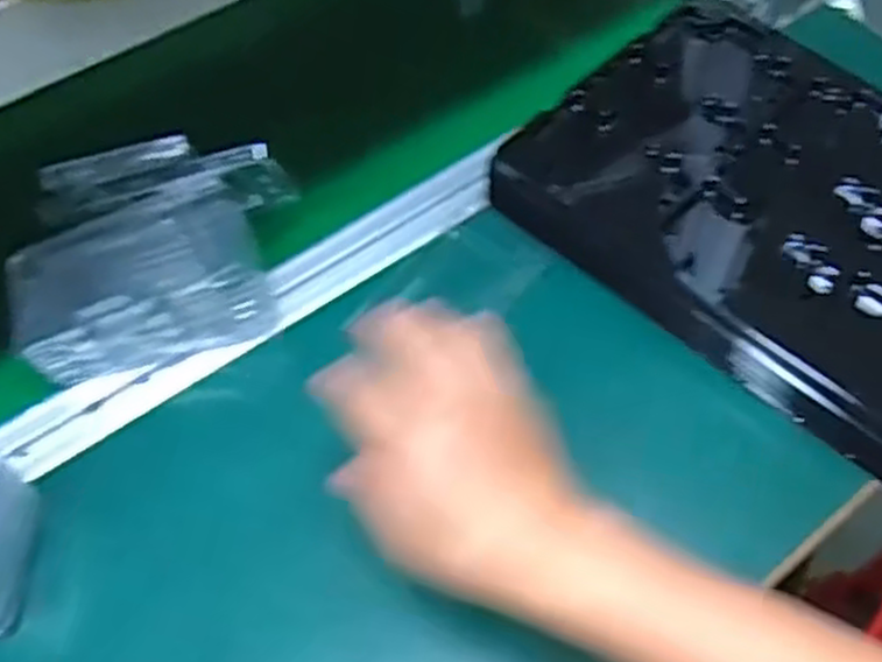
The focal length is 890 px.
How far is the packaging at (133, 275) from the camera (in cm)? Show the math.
Edge pixels: (4, 270), (265, 272)
Physical size ≈ 14.7 cm
Size in pixels = sqrt((265 - 4)^2 + (272 - 270)^2) = 261 px
Distance from the camera = focal length * physical size / size in pixels = 890 * 14.7 / 261 = 50.1 cm
